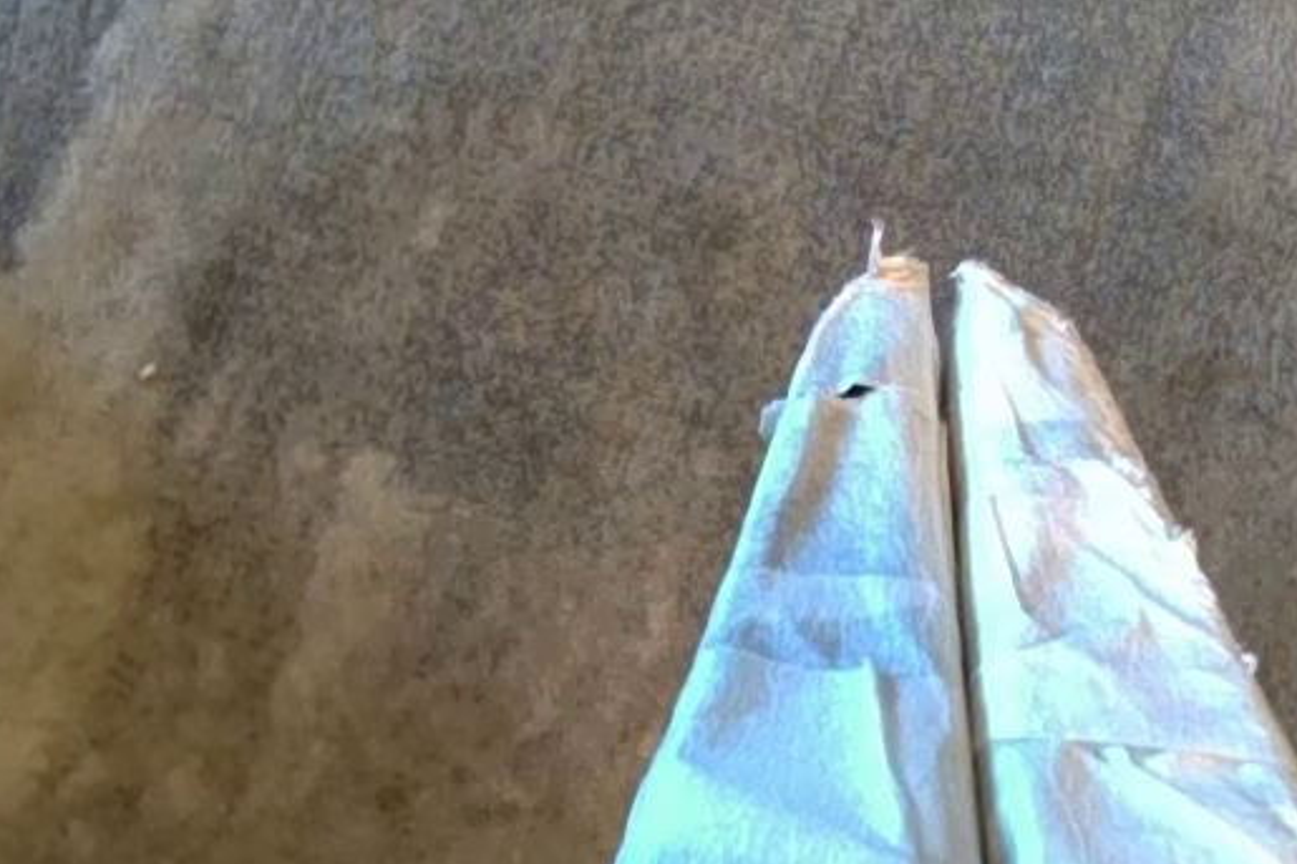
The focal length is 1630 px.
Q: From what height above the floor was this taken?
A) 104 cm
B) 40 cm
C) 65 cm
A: C
